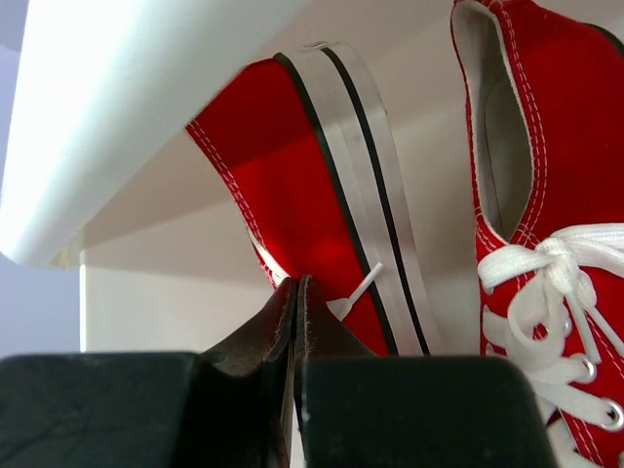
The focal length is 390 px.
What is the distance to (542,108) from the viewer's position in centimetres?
14.2

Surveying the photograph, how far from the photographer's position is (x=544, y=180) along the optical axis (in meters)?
0.144

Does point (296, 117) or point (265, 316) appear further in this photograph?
point (296, 117)

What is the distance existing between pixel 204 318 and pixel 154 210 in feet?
0.217

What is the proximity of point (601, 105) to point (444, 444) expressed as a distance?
15.5 centimetres

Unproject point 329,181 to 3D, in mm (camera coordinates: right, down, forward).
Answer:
(6, -20, 143)

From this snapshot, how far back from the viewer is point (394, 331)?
161 mm

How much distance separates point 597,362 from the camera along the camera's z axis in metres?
0.125

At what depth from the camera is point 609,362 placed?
0.405ft

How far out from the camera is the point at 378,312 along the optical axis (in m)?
0.157

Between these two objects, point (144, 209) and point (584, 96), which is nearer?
point (584, 96)

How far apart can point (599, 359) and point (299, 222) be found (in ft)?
0.362

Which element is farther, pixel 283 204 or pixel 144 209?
pixel 144 209

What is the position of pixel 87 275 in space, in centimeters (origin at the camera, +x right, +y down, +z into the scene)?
(-11.0, 1.9, 18.5)

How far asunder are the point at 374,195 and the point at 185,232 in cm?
11.6

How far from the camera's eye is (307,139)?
5.51 inches

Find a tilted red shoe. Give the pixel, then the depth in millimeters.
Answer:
(284,175), 142 millimeters

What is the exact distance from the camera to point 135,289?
197 millimetres
